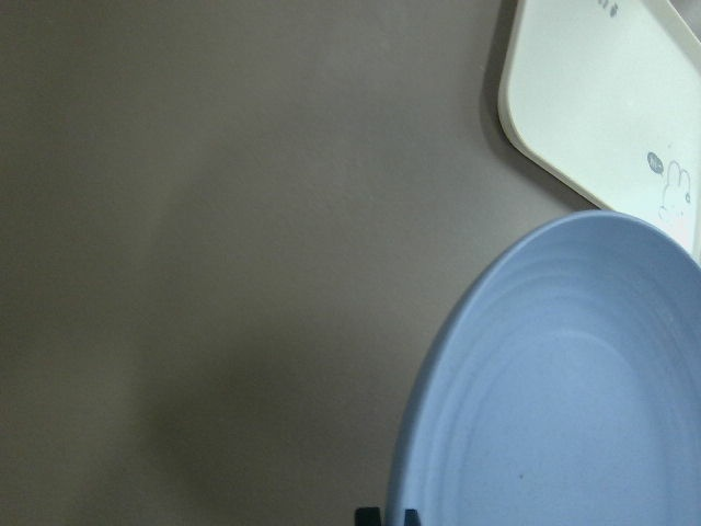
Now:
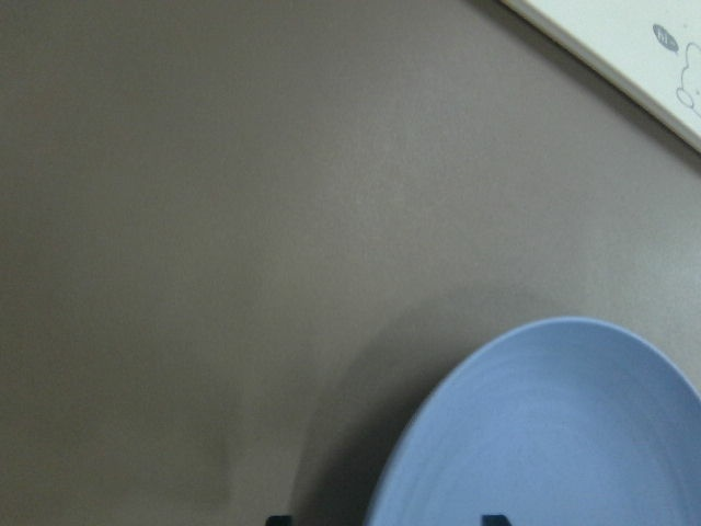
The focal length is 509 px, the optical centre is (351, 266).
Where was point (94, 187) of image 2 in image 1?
[288, 415]
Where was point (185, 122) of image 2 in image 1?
[340, 343]
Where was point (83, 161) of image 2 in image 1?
[280, 396]
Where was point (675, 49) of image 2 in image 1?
[661, 171]
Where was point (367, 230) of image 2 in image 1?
hidden
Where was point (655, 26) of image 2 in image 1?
[649, 154]
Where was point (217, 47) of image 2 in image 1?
[357, 271]
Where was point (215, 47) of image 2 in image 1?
[356, 272]
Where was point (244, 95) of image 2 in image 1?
[376, 308]
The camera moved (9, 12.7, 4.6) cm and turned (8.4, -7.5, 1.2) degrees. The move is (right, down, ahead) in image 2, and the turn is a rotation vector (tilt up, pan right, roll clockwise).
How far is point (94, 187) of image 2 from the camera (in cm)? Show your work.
In image 1: (288, 415)
Lens distortion: small
Corrected for the turn = (288, 415) rotated by (-8.4, 7.5, -1.2) degrees = (358, 500)
Disparity in y = 500 − 187 = 313 px
Pixels from centre = 500 − 266 = 234 px
Depth = (focal length × move down − pixels from centre × move ahead) / disparity = (509 × 12.7 − 234 × 4.6) / 313 = (6464.3 − 1076.4) / 313 = 5387.9 / 313 = 17.2 cm
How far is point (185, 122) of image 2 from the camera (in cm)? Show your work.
In image 1: (340, 343)
Lens distortion: small
Corrected for the turn = (340, 343) rotated by (-8.4, 7.5, -1.2) degrees = (410, 422)
Disparity in y = 422 − 122 = 300 px
Pixels from centre = 422 − 266 = 156 px
Depth = (focal length × move down − pixels from centre × move ahead) / disparity = (509 × 12.7 − 156 × 4.6) / 300 = (6464.3 − 717.6) / 300 = 5746.7 / 300 = 19.2 cm
